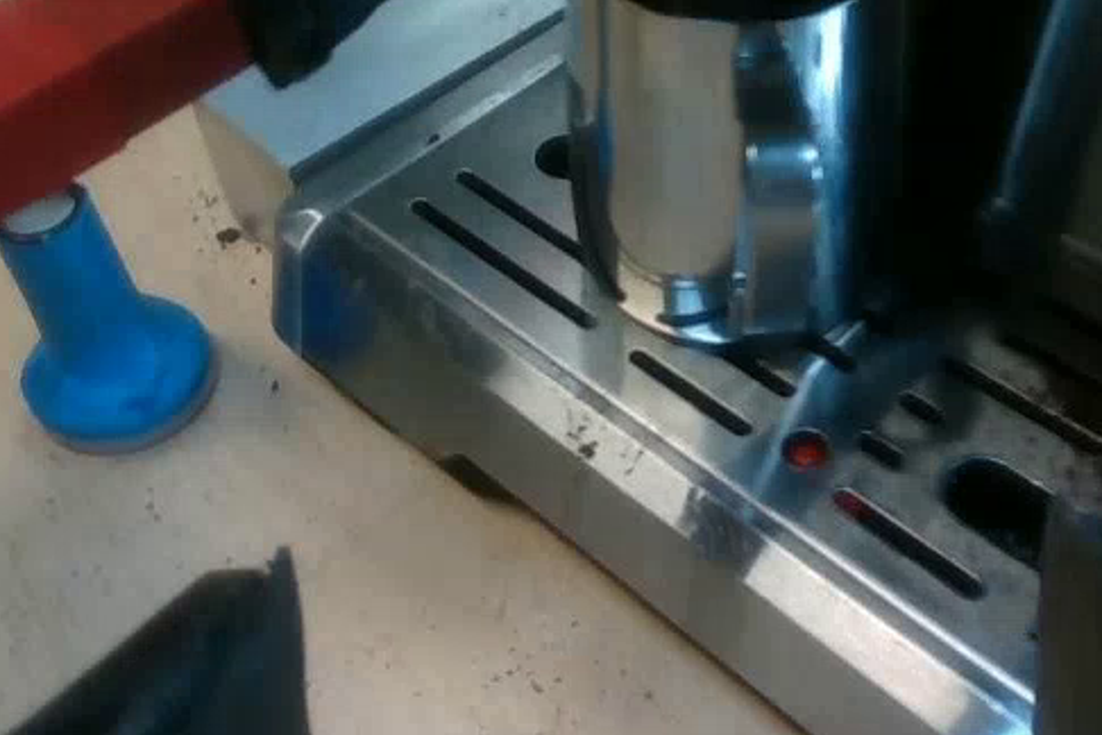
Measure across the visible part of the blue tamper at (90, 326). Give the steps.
Actual size: about 4.4 cm
Edges: (20, 389), (136, 287)
Apparent size = sqrt((136 - 20)^2 + (389 - 287)^2) = 154 px
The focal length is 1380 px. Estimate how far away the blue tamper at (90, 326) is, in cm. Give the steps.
Distance from the camera = focal length * actual size / apparent size = 1380 * 4.4 / 154 = 39.4 cm
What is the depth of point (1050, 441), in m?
0.308
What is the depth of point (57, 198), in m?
0.354
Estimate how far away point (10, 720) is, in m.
0.335
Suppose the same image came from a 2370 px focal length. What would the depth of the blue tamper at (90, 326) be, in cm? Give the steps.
Distance from the camera = focal length * actual size / apparent size = 2370 * 4.4 / 154 = 67.7 cm
